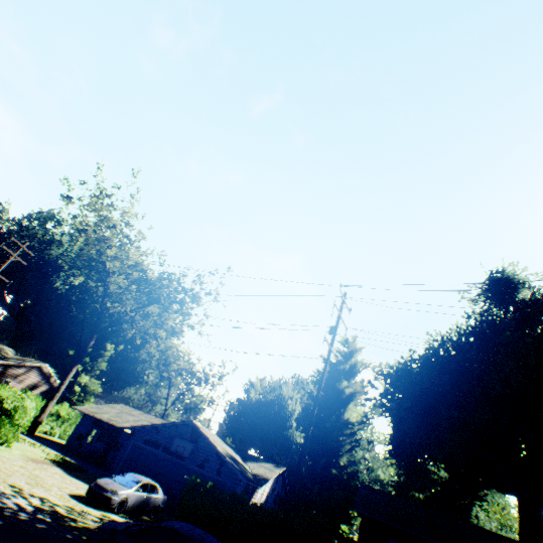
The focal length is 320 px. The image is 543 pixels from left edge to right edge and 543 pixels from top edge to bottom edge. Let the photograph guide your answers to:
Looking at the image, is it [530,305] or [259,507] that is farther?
[530,305]

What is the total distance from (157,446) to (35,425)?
1565 cm

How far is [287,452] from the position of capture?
56.5m

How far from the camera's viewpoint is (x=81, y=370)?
197ft

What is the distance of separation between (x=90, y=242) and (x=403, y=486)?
224ft

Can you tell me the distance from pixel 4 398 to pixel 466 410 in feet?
114

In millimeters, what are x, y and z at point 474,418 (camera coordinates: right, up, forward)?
(18846, -13605, 29369)

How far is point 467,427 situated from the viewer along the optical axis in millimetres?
27440

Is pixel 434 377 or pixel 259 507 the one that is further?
pixel 434 377

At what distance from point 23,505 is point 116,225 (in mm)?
30431

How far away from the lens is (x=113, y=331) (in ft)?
214

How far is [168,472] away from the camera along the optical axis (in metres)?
24.0

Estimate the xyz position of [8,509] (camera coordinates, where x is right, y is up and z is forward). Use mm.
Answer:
(-8694, -7880, 10856)

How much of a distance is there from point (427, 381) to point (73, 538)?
28418 mm

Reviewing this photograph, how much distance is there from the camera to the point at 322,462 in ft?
123

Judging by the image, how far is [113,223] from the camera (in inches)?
1437

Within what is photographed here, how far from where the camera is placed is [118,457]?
2549 centimetres

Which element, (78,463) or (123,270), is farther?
(123,270)

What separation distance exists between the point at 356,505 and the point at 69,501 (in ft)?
61.5

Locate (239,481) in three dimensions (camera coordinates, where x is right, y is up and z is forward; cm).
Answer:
(-222, -1466, 2257)

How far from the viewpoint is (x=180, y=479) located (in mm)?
23572

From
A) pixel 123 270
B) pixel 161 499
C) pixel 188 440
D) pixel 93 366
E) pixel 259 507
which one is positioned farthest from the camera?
pixel 93 366

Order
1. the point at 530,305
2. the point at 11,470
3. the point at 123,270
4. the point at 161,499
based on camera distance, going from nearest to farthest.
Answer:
1. the point at 11,470
2. the point at 161,499
3. the point at 530,305
4. the point at 123,270
